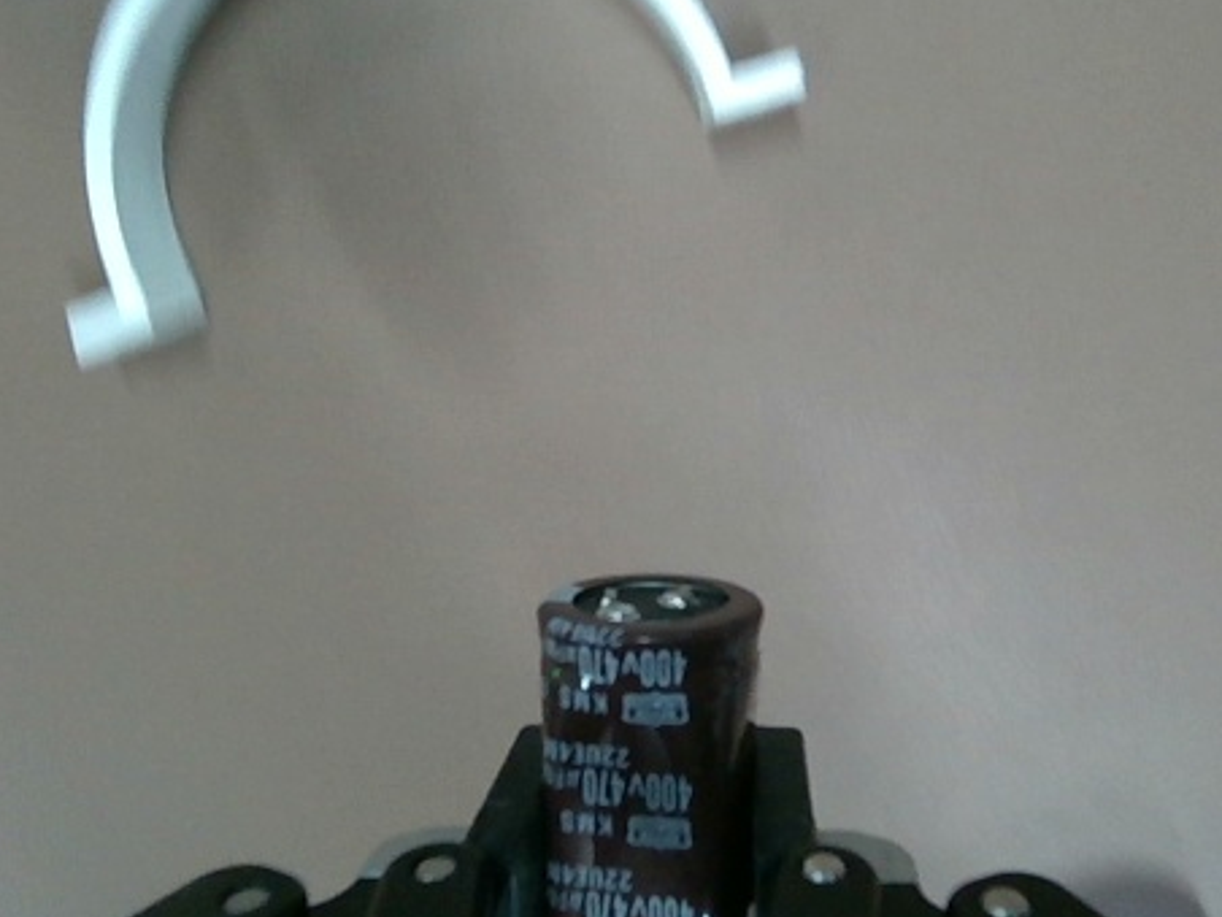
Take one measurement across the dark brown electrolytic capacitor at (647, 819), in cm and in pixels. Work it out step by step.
Physical size ~ 2.3 cm
Edge pixels: (550, 819), (728, 819)
Apparent size = 728 - 550 = 178 px
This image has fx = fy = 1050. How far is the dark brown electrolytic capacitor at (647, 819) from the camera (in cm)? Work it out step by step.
Depth = focal length * physical size / apparent size = 1050 * 2.3 / 178 = 13.6 cm
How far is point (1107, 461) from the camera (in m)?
0.322
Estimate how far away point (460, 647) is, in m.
0.319
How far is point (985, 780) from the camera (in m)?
0.346
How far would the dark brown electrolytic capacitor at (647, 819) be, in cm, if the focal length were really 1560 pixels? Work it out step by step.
Depth = focal length * physical size / apparent size = 1560 * 2.3 / 178 = 20.2 cm
